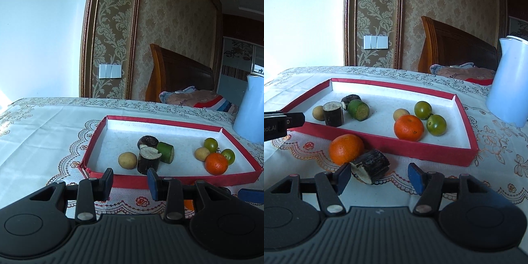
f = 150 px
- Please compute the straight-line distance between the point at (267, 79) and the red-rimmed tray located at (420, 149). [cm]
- Somewhere around 74.7 centimeters.
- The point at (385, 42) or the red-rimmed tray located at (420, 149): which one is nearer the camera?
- Looks like the red-rimmed tray located at (420, 149).
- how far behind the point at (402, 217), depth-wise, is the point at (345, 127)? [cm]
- Looks like 19.3 centimeters.
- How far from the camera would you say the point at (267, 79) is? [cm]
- The point at (267, 79) sits about 48.8 centimeters away.
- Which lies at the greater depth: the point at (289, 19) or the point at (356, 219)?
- My answer is the point at (289, 19).
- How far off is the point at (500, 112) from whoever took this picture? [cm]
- I'd estimate 34.0 centimeters.
